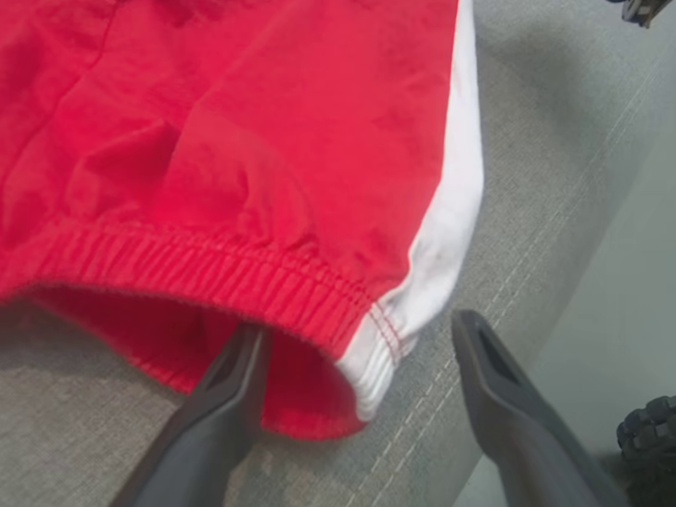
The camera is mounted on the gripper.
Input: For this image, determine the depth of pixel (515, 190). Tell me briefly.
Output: 8.2 inches.
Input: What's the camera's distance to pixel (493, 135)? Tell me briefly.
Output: About 8.8 inches from the camera.
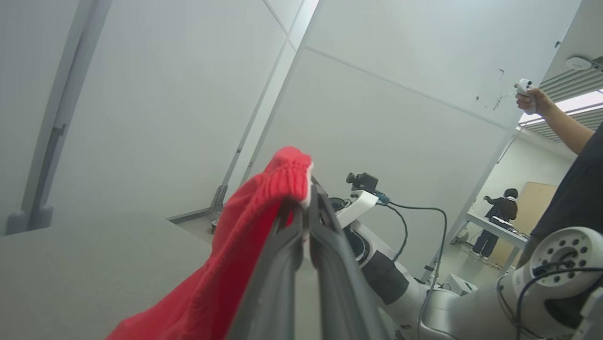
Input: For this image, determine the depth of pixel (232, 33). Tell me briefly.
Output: 43.5 inches.
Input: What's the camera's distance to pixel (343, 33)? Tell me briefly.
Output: About 45.9 inches from the camera.
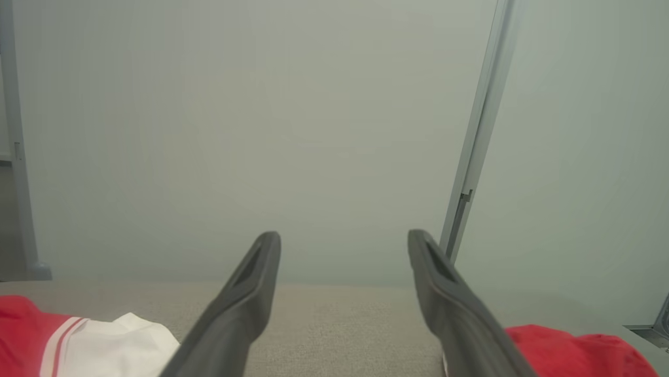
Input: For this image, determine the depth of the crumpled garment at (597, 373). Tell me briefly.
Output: 7.0 inches.
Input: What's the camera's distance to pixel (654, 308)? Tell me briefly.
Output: About 41.7 inches from the camera.
